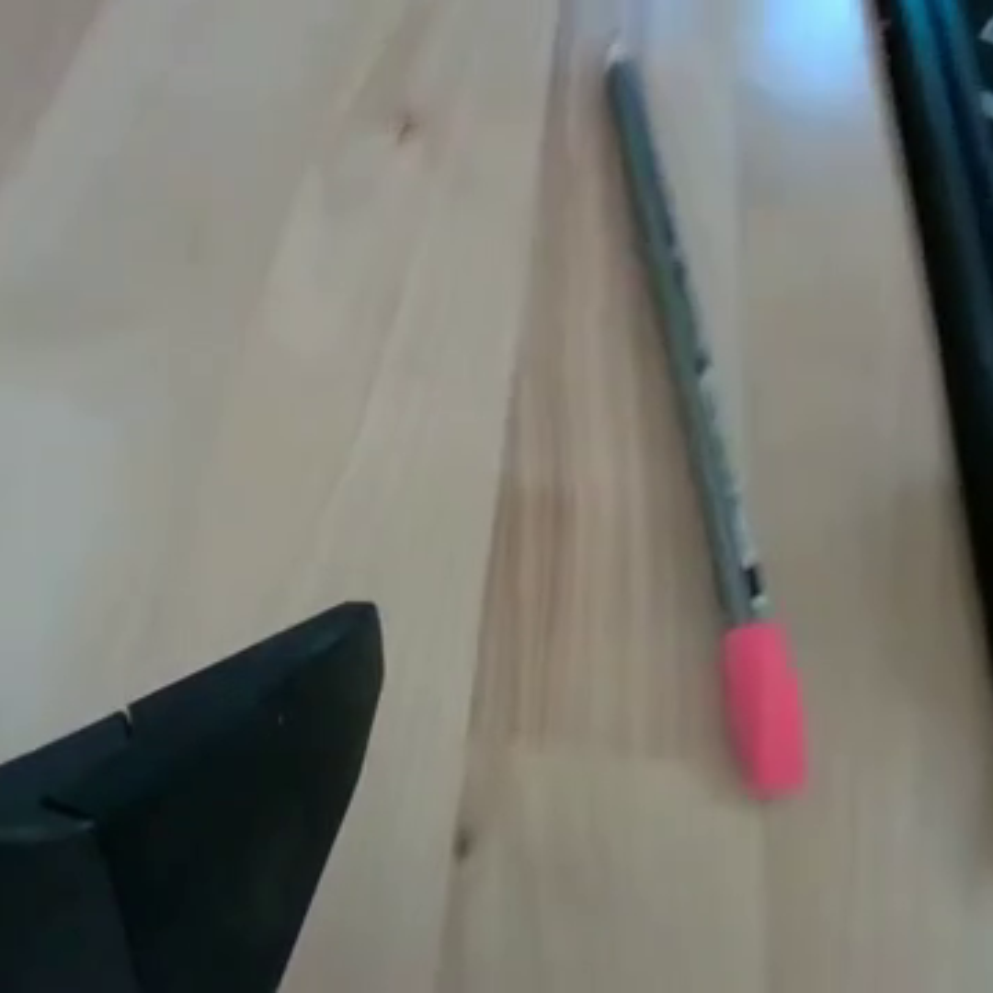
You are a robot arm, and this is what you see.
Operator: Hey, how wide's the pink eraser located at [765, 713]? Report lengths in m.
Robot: 0.011 metres
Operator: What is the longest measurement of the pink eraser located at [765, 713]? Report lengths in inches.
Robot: 1.1 inches
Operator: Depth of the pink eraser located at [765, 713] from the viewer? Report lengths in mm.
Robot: 141 millimetres
